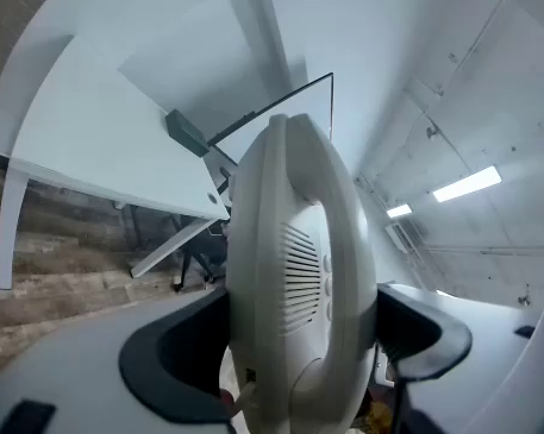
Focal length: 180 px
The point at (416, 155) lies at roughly 220 cm from the camera.
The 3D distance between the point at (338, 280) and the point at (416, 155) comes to 325 cm.
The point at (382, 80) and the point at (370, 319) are 210 cm apart.
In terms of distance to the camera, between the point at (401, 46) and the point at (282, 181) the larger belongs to the point at (401, 46).
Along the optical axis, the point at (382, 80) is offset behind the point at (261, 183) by 116 cm.
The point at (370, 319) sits 8 cm from the camera.
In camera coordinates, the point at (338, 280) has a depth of 8 cm.
